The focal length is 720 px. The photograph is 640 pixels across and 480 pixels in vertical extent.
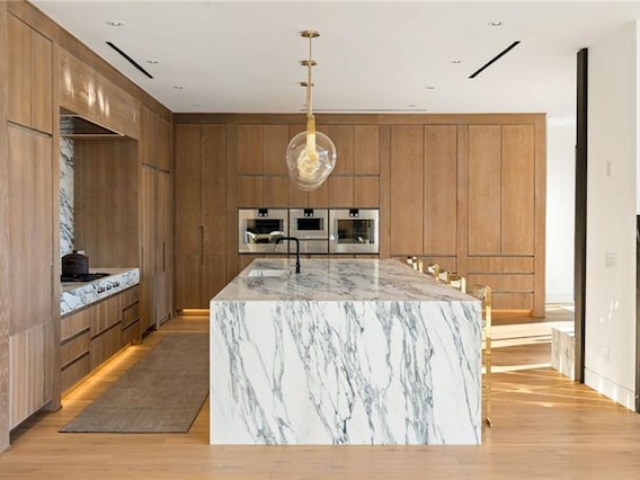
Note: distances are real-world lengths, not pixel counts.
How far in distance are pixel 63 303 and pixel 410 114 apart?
550 cm

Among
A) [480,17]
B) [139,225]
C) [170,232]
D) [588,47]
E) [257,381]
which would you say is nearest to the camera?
[257,381]

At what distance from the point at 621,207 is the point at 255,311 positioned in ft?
8.90

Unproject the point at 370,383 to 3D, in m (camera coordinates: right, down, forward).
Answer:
(0.27, 0.78, 3.93)

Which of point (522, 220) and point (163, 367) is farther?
point (522, 220)

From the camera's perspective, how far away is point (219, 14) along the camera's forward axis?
4.60 m

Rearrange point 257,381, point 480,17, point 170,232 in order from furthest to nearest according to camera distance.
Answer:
point 170,232 → point 480,17 → point 257,381

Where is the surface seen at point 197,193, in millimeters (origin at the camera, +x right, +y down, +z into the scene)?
(-1553, -594, 9115)

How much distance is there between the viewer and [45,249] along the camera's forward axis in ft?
14.9

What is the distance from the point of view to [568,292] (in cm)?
1072

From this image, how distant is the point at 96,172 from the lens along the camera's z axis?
702cm

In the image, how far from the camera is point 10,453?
3.82 m

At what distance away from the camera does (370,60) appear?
19.5 feet

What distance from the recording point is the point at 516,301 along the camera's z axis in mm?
9264

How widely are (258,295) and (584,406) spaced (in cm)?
240

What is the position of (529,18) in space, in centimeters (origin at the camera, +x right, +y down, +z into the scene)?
(136, -144, 471)

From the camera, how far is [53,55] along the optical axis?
473 cm

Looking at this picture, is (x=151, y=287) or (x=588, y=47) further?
(x=151, y=287)

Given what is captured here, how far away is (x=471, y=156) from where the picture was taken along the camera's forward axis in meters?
9.20

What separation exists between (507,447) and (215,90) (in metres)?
4.83

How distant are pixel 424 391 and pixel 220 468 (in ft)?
3.83

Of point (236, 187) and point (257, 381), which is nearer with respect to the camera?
point (257, 381)

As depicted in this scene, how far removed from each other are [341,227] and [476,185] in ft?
5.87
